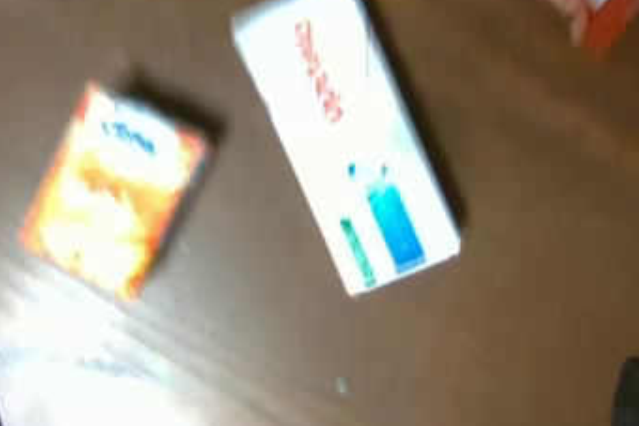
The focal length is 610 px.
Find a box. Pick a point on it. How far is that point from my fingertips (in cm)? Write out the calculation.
Where the fingertips would meet: pixel (288, 425), depth ≈ 9.5 cm
Box: pixel (314, 57), depth ≈ 23.8 cm
Ahead = object depth - fingertip depth = 23.8 - 9.5 = 14.3 cm
Right of the fingertips ≈ 1.0 cm
Down from the fingertips ≈ -9.1 cm
Total distance = √(ahead² + right² + down²) = √(14.3² + 1.0² + (-9.1)²) = 17.0 cm
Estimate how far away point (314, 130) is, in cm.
24.2
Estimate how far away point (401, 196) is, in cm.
24.5
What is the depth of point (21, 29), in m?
0.266
